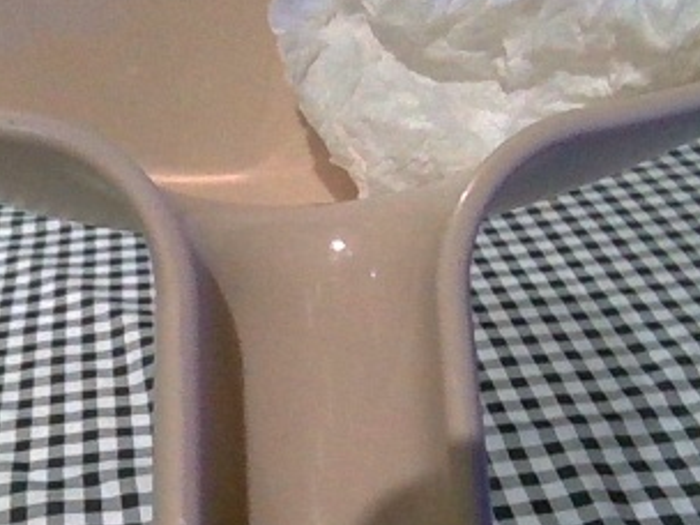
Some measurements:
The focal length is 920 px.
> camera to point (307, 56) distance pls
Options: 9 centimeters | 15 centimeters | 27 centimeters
15 centimeters
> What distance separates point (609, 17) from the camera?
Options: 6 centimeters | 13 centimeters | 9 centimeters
13 centimeters
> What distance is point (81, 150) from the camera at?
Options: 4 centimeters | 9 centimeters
9 centimeters
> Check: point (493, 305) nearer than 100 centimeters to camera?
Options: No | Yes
Yes
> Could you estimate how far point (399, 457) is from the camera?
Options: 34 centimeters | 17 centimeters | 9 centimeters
9 centimeters
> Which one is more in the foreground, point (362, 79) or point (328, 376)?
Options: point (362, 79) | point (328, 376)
point (328, 376)
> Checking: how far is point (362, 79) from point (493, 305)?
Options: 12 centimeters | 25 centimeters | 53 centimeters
53 centimeters
